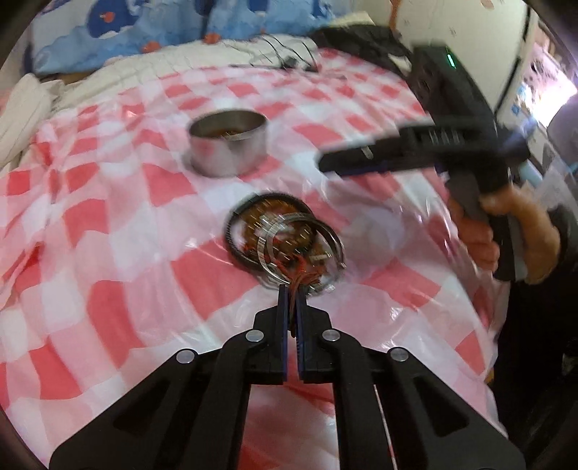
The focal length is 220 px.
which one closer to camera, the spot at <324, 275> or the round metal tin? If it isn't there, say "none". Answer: The spot at <324, 275>
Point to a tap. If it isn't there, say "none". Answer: none
